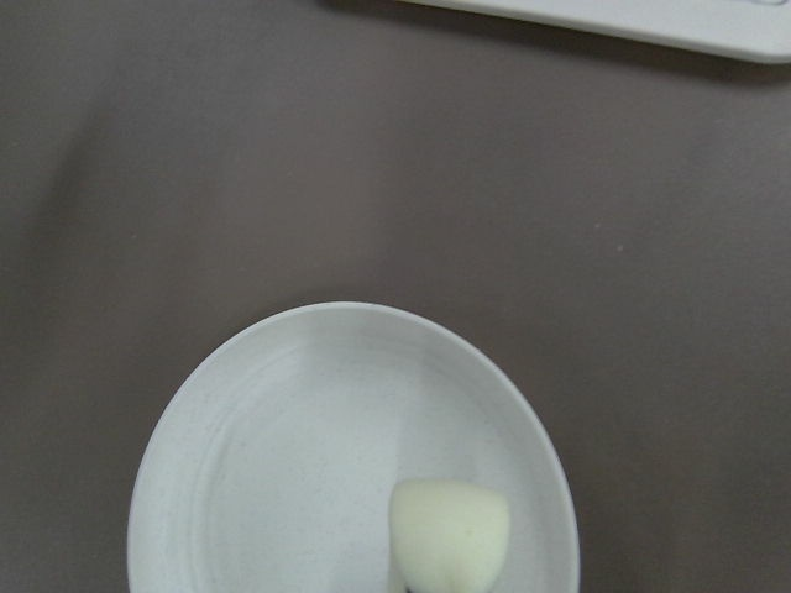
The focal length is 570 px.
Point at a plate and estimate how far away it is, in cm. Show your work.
Pixel: (281, 447)
Endpoints: (147, 447), (551, 447)
Apparent span = 551 − 147 = 404 px
True span ≈ 18.6 cm
Depth = focal length × true span ÷ apparent span = 570 × 18.6 ÷ 404 = 26.2 cm
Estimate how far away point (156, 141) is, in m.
0.357
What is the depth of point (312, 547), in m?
0.265
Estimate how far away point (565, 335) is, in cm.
26.0
